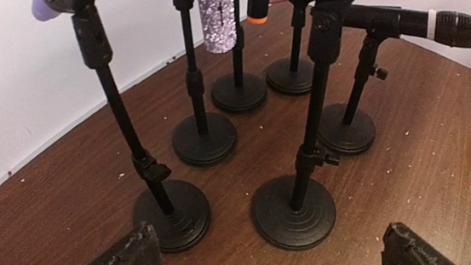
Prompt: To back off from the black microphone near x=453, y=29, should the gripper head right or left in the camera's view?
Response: Left

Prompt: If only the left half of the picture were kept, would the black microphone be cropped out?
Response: Yes

